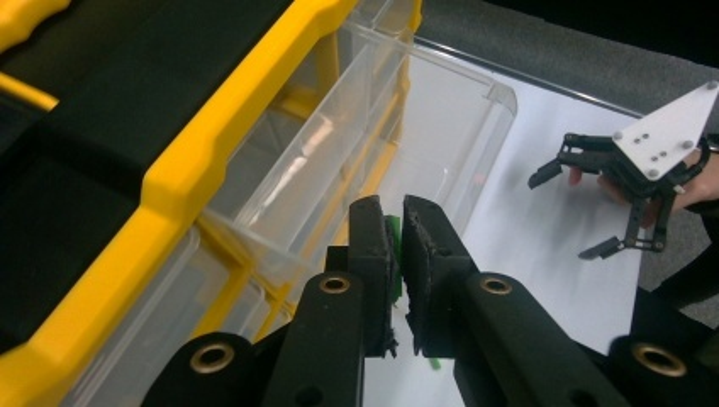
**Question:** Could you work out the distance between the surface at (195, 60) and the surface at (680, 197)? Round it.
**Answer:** About 44 cm.

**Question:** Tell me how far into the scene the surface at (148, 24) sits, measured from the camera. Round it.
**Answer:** About 15 cm.

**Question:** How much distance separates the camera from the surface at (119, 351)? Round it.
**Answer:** About 13 cm.

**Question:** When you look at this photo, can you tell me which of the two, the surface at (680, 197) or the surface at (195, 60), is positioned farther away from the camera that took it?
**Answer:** The surface at (680, 197).

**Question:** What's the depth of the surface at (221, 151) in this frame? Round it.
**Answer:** About 14 cm.

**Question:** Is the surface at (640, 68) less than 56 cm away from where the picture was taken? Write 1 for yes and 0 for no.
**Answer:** 0

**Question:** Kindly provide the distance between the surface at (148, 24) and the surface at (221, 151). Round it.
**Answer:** About 7 cm.

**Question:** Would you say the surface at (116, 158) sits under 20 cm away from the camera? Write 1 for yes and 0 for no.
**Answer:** 1

